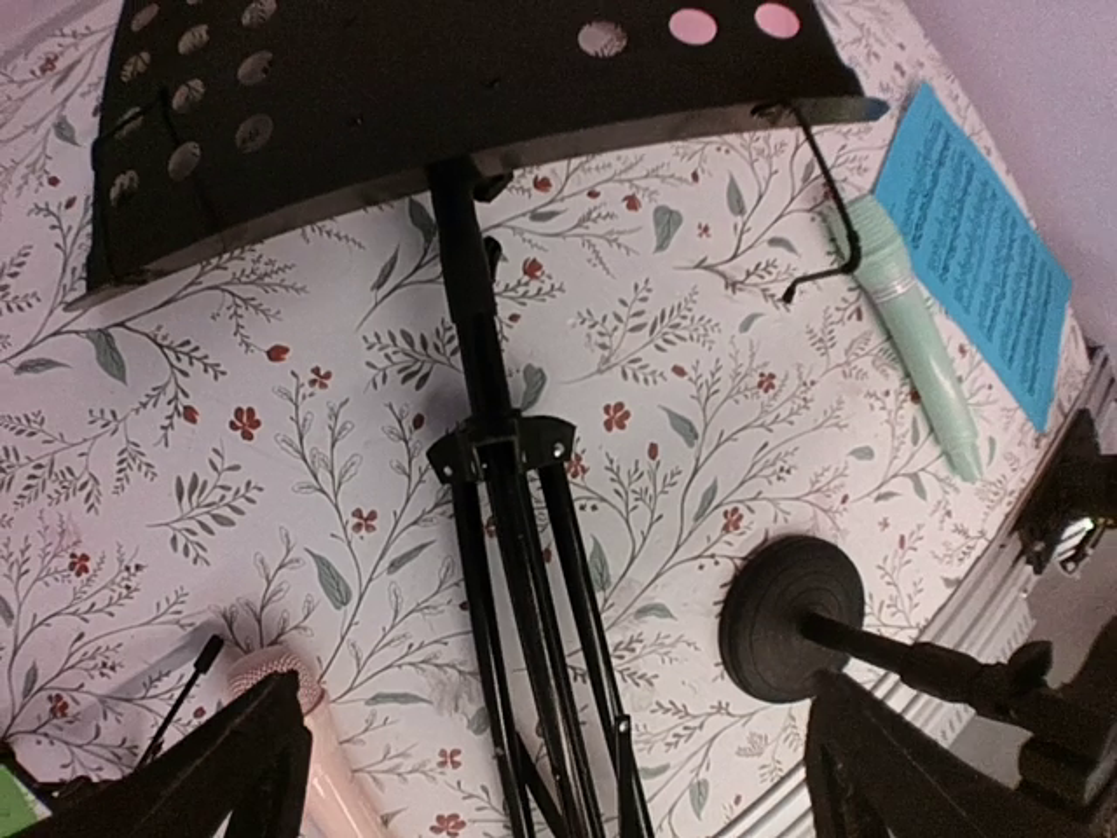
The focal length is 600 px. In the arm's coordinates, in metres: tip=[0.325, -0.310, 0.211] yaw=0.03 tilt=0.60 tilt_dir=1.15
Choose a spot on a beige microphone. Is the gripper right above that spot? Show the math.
Beige microphone: pixel (339, 807)
Going straight down, the gripper lands at: (440, 547)
Error right in the picture: about -0.061 m
Error up in the picture: about -0.133 m
Picture right, in the arm's axes = (cos(yaw), sin(yaw)) = (cos(0.03), sin(0.03)) = (1.000, 0.030)
Picture up, in the arm's axes = (-sin(yaw), cos(yaw)) = (-0.030, 1.000)
Move = error right * picture right + error up * picture up = -0.061 * (1.000, 0.030) + (-0.133) * (-0.030, 1.000) = (-0.057, -0.135) m
New position = tip + move = (0.325, -0.310) + (-0.057, -0.135) = (0.268, -0.445) m
Distance to move = sqrt((-0.057)^2 + (-0.135)^2) = 0.147 m
Lined up (within 0.02 m)? 0.147 >= 0.02, so no
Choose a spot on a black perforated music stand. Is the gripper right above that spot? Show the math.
Black perforated music stand: pixel (266, 117)
Going straight down, the gripper lands at: (440, 547)
Error right in the picture: about -0.097 m
Error up in the picture: about 0.208 m
Picture right, in the arm's axes = (cos(yaw), sin(yaw)) = (cos(0.03), sin(0.03)) = (1.000, 0.030)
Picture up, in the arm's axes = (-sin(yaw), cos(yaw)) = (-0.030, 1.000)
Move = error right * picture right + error up * picture up = -0.097 * (1.000, 0.030) + 0.208 * (-0.030, 1.000) = (-0.103, 0.205) m
New position = tip + move = (0.325, -0.310) + (-0.103, 0.205) = (0.222, -0.105) m
Distance to move = sqrt((-0.103)^2 + 0.205^2) = 0.229 m
Lined up (within 0.02 m)? 0.229 >= 0.02, so no
